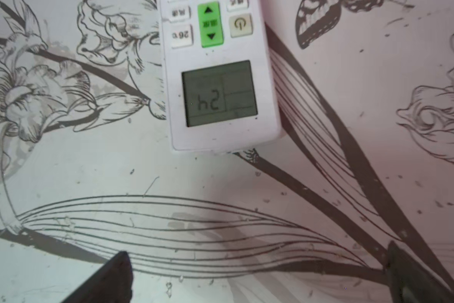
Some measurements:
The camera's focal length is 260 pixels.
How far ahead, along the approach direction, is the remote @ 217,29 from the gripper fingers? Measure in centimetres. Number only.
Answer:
7.9
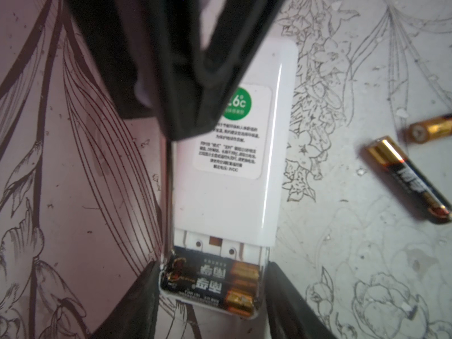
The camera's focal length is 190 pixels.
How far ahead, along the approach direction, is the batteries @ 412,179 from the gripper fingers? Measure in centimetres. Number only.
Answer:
1.3
